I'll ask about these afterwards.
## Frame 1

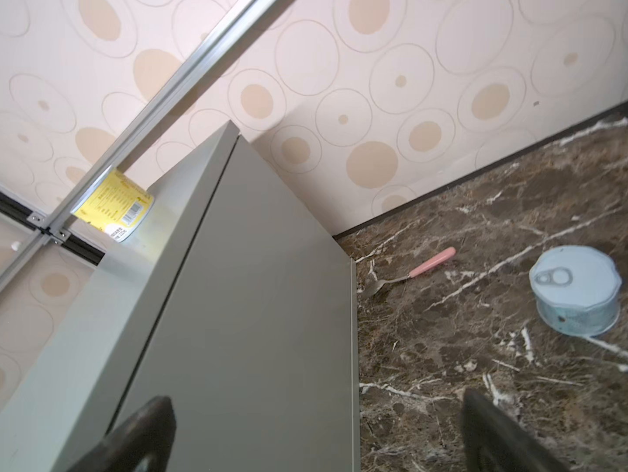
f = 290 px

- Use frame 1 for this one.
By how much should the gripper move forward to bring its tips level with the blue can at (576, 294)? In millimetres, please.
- 187 mm
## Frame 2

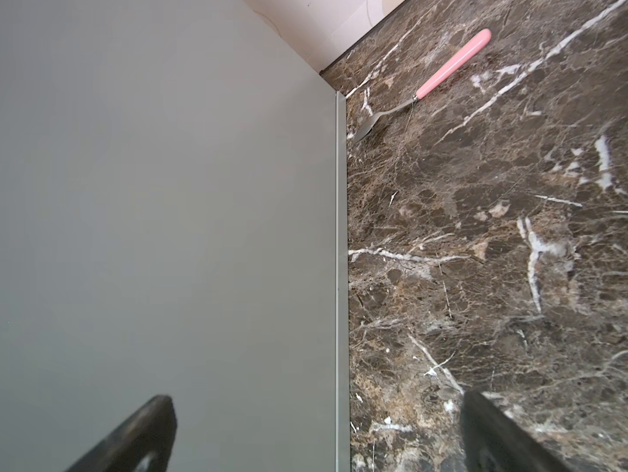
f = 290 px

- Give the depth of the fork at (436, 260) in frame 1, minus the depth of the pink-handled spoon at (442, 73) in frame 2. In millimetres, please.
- 168 mm
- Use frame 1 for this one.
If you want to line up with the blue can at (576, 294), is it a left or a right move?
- right
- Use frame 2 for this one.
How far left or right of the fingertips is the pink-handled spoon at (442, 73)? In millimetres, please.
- right 140 mm
